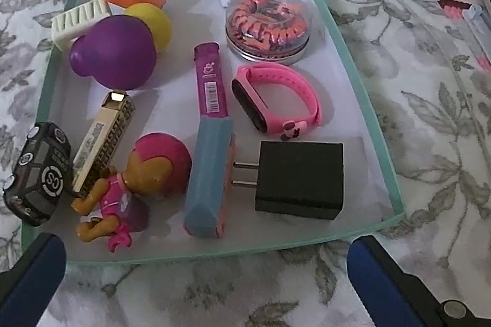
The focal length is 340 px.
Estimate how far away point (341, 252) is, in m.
0.19
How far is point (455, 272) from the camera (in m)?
0.17
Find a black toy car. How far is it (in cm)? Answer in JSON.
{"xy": [38, 173], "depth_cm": 18.3}
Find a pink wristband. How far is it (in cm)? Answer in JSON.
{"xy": [275, 97], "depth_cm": 24.9}
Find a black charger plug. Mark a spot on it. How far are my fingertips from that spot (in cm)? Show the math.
Where the fingertips would meet: at (206, 229), depth ~ 12.9 cm
Black charger plug: at (300, 180), depth ~ 18.7 cm
Ahead = object depth - fingertip depth = 18.7 - 12.9 = 5.8 cm
Right of the fingertips ~ 5.4 cm
Down from the fingertips ~ -1.1 cm
Total distance = sqrt(ahead**2 + right**2 + down**2) = sqrt(5.8**2 + 5.4**2 + (-1.1)**2) = 8.0 cm
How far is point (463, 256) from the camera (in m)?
0.17
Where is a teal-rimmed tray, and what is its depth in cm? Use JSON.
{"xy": [358, 85], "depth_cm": 21.8}
